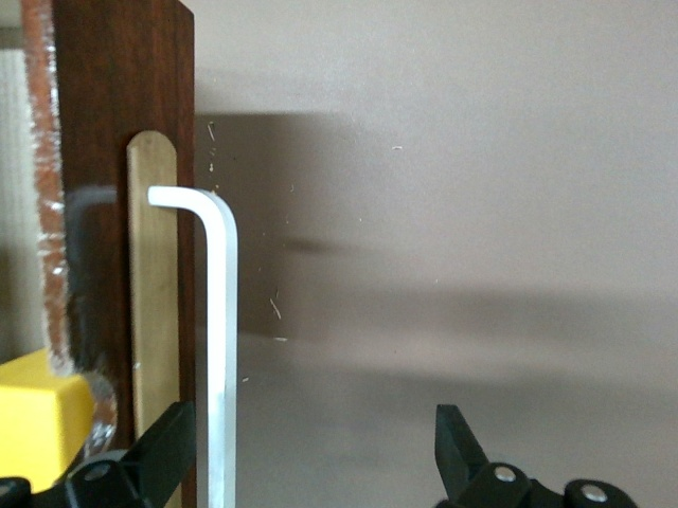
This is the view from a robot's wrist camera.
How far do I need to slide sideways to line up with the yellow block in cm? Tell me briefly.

Roughly 10.3cm to the left for the yellow block.

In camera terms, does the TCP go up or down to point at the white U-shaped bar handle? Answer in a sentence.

Go up.

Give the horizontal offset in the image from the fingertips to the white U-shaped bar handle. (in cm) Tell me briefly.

Maybe 3.6cm to the left.

